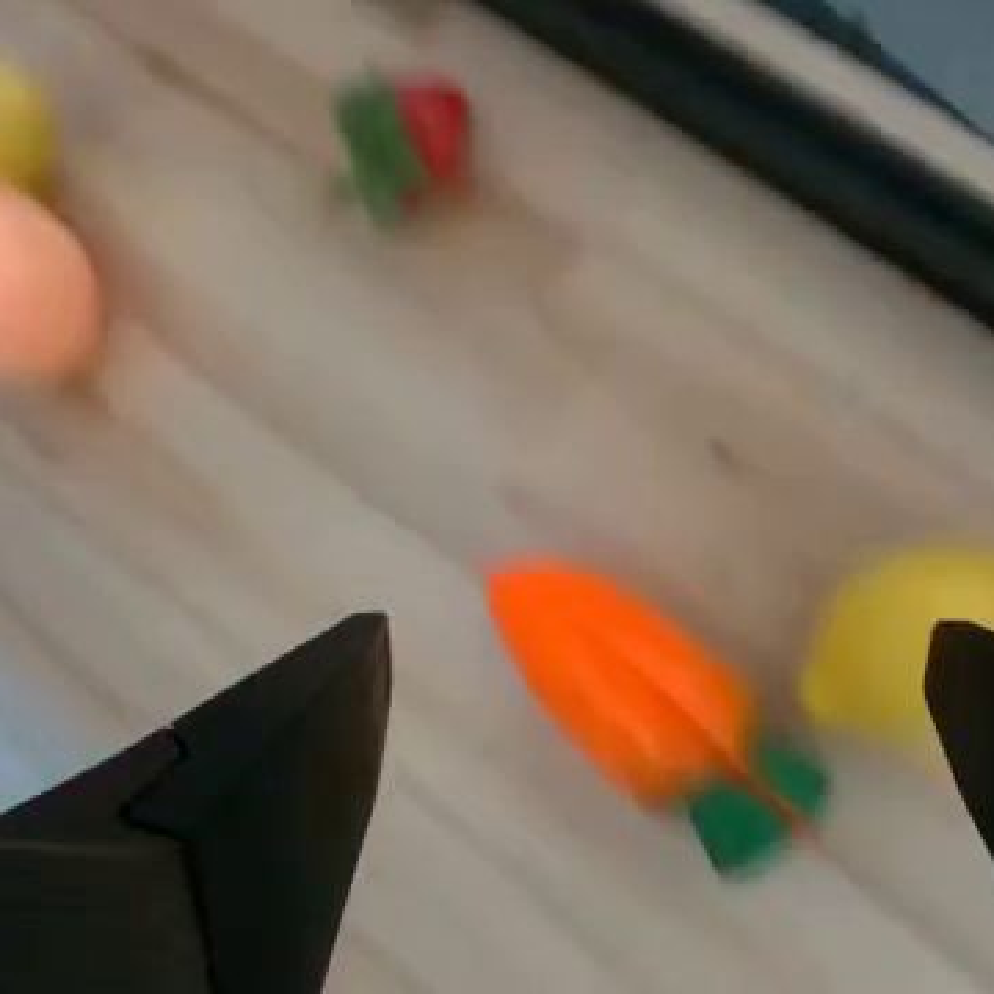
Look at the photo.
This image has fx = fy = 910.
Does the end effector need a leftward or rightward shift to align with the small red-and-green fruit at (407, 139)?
Left

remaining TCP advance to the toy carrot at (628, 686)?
7.9cm

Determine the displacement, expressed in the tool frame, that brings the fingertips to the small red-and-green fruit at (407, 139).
Left: 5.2cm, up: 6.3cm, forward: 15.5cm

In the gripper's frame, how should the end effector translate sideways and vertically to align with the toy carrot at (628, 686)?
Right: 0.3cm, down: 5.3cm

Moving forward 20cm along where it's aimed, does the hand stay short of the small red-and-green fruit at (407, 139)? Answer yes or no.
No

